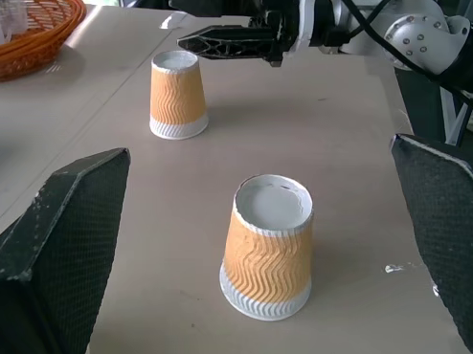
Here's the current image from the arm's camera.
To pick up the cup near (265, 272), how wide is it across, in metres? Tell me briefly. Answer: Looks like 0.056 meters.
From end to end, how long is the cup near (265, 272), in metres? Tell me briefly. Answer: I'd put the cup near (265, 272) at 0.099 meters.
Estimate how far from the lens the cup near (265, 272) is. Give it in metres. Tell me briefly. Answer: 0.239 meters or so.
